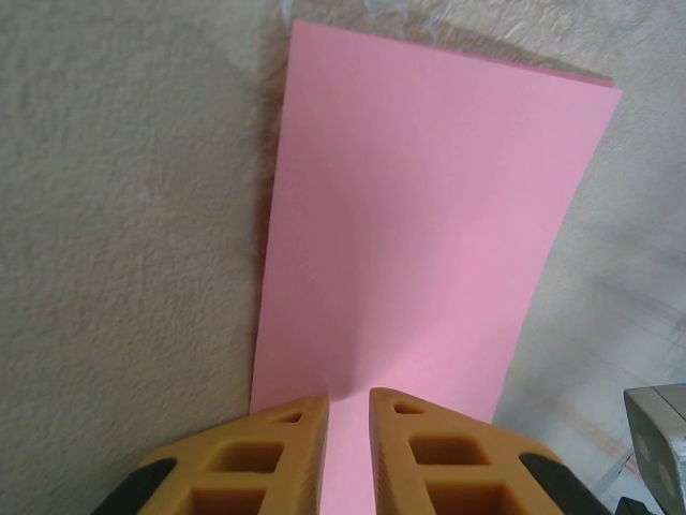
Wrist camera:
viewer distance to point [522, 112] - 8.7 cm.
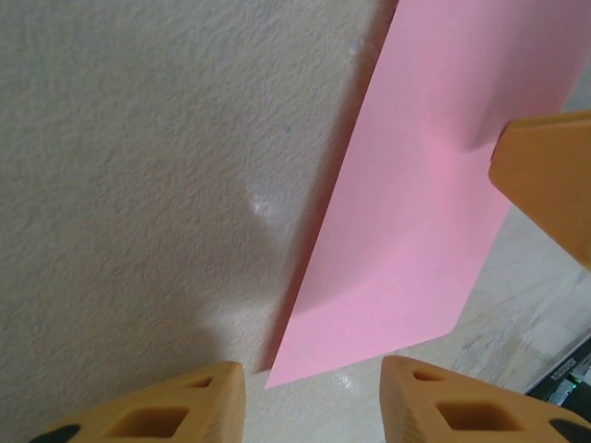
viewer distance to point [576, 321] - 33.8 cm.
